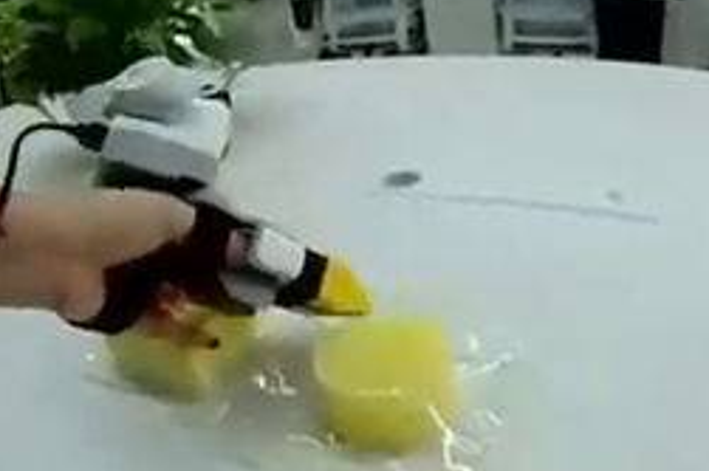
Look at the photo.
### Of the potted plant and the pale yellow silicone block at (382, 365), is the pale yellow silicone block at (382, 365) the one that isn't nearer the camera?
no

### In image coordinates where y increases downward, which object has the bigger y value: the pale yellow silicone block at (382, 365) or the potted plant?
the pale yellow silicone block

### With only the camera's flash as light, would the pale yellow silicone block at (382, 365) receive more flash light than the potted plant?
yes

### Scanning the photo from top to bottom, do you reach the potted plant after the pale yellow silicone block at (382, 365)?
no

### Ignoring the half of the frame that the potted plant is in, which half remains to look at, left or right?
right

### Were the pale yellow silicone block at (382, 365) and the potted plant swapped, would the camera then see the potted plant to the left or right of the pale yellow silicone block at (382, 365)?
right

